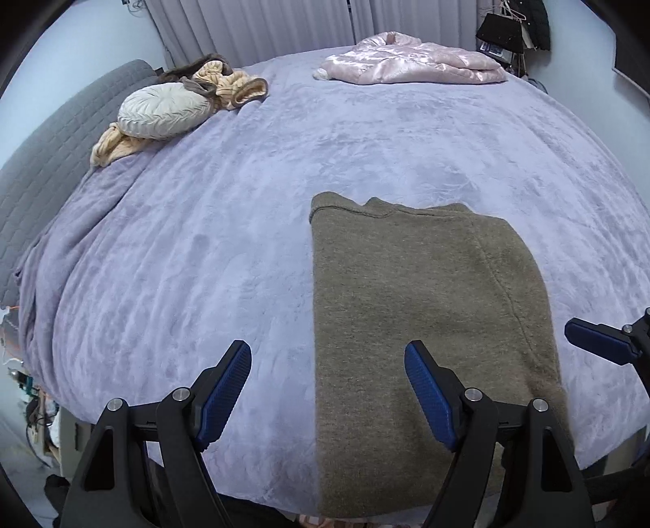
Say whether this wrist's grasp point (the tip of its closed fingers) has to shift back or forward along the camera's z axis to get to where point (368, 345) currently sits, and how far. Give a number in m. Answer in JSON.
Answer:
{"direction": "forward", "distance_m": 0.025}

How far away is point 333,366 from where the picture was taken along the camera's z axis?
14.8 cm

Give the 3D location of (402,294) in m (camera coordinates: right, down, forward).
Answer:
(0.056, 0.014, 0.177)

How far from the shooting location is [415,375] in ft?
0.306

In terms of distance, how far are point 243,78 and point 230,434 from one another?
79.6cm

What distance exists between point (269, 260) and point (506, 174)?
297 millimetres

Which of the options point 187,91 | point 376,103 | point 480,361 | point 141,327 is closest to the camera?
point 480,361

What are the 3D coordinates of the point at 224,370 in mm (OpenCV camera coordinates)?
(-39, 36, 85)

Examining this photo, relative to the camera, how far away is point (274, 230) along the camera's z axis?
0.268 m

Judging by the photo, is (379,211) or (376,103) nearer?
(379,211)

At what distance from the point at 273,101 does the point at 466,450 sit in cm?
62.9

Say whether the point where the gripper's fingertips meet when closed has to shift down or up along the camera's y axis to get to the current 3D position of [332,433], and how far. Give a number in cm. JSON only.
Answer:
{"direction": "down", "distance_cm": 5.2}

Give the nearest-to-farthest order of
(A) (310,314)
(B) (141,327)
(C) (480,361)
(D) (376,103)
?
(C) (480,361), (A) (310,314), (B) (141,327), (D) (376,103)

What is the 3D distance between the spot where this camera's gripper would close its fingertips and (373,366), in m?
0.039

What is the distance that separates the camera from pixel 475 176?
0.232 meters

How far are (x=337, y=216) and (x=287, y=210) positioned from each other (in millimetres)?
72

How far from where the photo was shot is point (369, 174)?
10.52 inches

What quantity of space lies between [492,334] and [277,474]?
7.78 inches

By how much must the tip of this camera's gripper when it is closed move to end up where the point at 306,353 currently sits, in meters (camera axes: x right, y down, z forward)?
(-0.016, 0.027, 0.060)

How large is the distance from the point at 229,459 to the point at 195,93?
829 millimetres

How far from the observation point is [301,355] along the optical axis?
19.1cm

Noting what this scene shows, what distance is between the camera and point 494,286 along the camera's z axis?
0.553 ft

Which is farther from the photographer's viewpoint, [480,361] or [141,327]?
[141,327]

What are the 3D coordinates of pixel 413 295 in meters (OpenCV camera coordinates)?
(0.064, 0.014, 0.176)

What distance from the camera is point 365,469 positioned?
10.3 centimetres

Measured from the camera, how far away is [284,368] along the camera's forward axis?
0.189 metres

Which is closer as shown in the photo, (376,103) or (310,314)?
(310,314)
